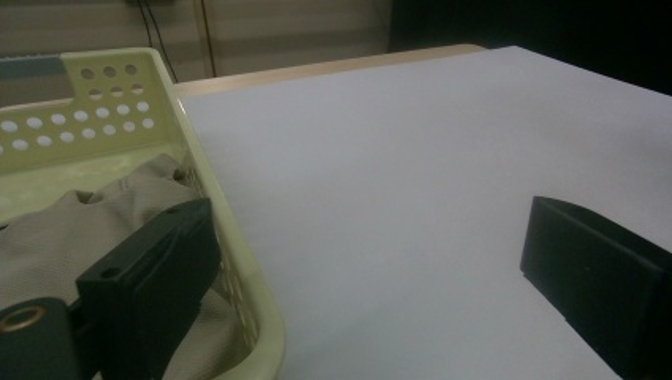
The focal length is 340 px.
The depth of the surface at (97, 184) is 26 centimeters.
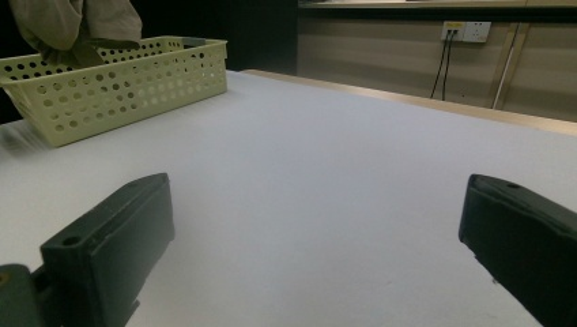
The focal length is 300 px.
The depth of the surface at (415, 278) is 17 centimeters.
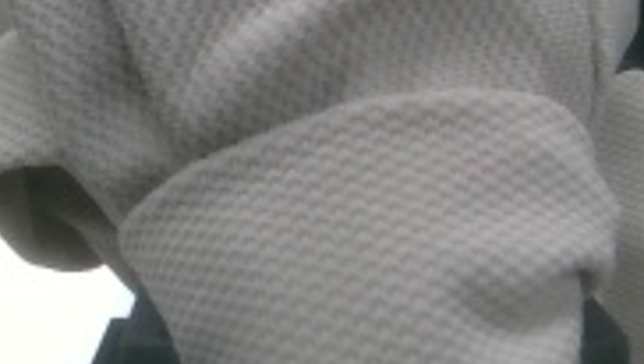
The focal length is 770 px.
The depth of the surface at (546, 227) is 7 centimeters.
